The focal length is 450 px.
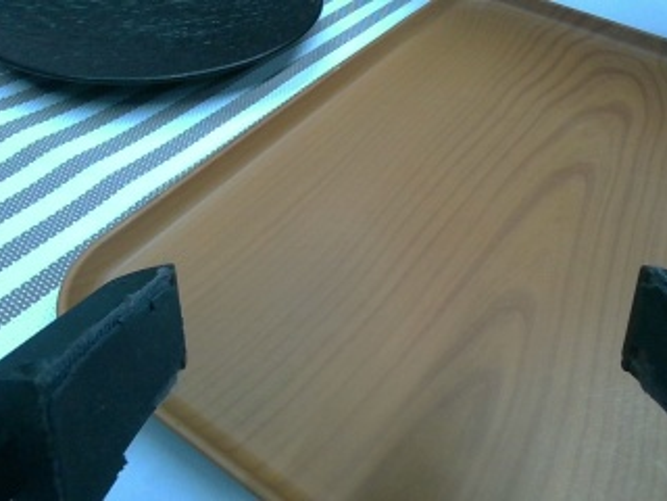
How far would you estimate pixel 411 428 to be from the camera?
0.143m

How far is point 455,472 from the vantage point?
0.135m

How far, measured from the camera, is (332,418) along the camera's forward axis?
145mm

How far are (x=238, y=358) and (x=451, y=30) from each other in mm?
275

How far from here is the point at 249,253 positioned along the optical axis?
0.186 m

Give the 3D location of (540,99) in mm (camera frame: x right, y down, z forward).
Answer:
(126, -92, 266)

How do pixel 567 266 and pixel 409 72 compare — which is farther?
pixel 409 72

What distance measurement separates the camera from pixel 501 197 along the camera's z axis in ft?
0.693

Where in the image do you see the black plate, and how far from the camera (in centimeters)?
[128,36], 28.1 centimeters

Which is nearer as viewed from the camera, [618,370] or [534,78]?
[618,370]

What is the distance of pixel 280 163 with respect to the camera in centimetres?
22.0

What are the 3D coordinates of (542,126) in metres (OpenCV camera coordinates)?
(0.119, -0.070, 0.249)

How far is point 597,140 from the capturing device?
243 millimetres

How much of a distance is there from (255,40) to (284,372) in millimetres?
207

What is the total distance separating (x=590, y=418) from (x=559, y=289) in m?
0.053

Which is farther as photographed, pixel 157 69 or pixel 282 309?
pixel 157 69

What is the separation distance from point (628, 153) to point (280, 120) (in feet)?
0.620

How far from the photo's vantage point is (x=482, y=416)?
0.479ft
